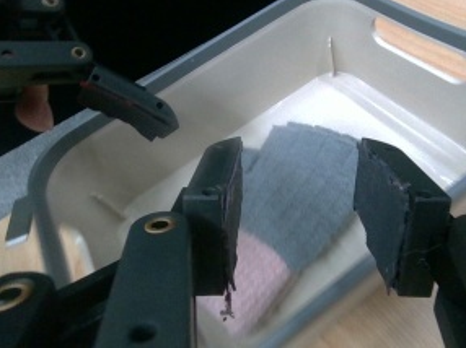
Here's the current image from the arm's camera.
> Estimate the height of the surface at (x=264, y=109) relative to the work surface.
Its height is 0.0 cm.
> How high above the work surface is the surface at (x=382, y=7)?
Its height is 8.2 cm.
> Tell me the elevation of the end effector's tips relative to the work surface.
The tips are 13.9 cm up.
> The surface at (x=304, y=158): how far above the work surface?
It's 1.8 cm up.
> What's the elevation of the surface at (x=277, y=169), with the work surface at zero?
Its height is 1.8 cm.
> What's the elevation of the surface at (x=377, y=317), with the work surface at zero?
It's 0.0 cm up.
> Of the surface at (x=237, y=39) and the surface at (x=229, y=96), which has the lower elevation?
It's the surface at (x=229, y=96).
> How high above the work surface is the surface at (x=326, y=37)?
Its height is 4.1 cm.
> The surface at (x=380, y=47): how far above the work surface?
Its height is 4.8 cm.
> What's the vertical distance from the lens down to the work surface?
The camera is at 23.2 cm.
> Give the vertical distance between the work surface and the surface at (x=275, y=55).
Its height is 4.7 cm.
